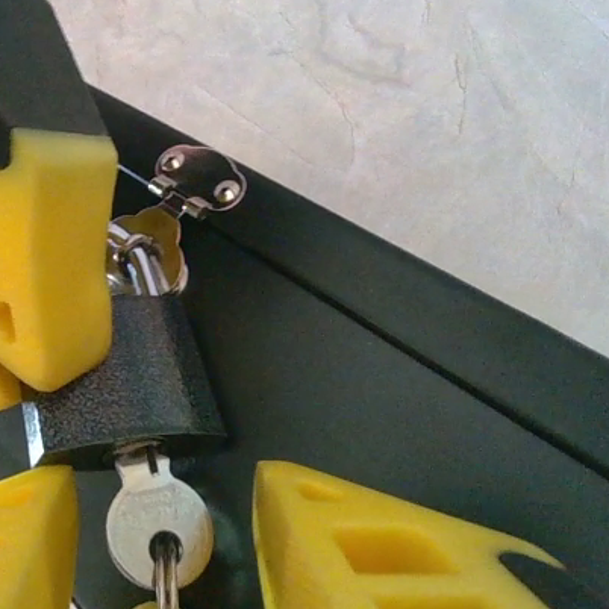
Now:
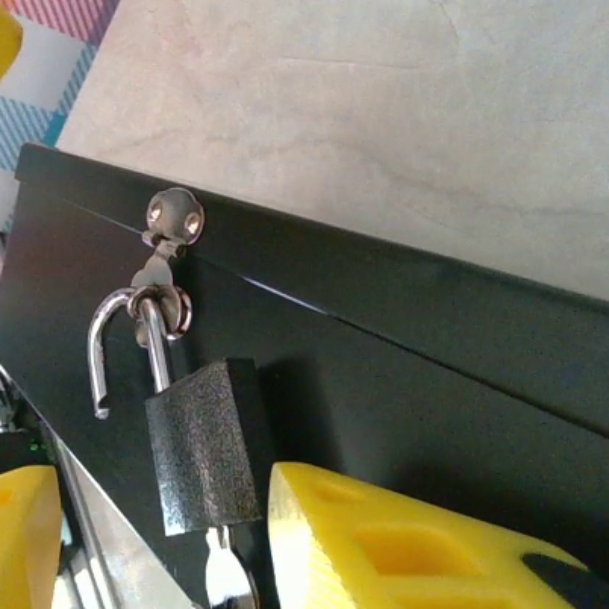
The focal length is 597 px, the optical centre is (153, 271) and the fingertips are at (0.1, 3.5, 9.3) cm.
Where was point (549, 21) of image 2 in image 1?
[422, 187]
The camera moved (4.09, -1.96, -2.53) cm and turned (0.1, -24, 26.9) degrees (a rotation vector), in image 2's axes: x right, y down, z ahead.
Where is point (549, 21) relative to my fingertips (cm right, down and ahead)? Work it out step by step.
Match in image 1: (422, 187)
Lens distortion: small
Corrected for the turn = (422, 187) rotated by (-0.1, 24, -26.9) degrees = (704, -60)
Shift in x = 704 - 549 = 155 px
Pixels from centre = 704 - 153 = 551 px
Depth = (focal length * move right - pixels from centre * move ahead) / shift = (597 * 4.09 - 551 * (-2.53)) / 155 = (2441.73 - (-1394.03)) / 155 = 3835.76 / 155 = 24.7 cm
Right of the camera: about 16.6 cm
Down from the camera: about -10.5 cm
Offset = (right, down, depth) - fingertips = (16.6, -10.5, 24.7) - (0.1, 3.5, 9.3) = (16.5, -14.0, 15.4) cm
Between the fingers? no
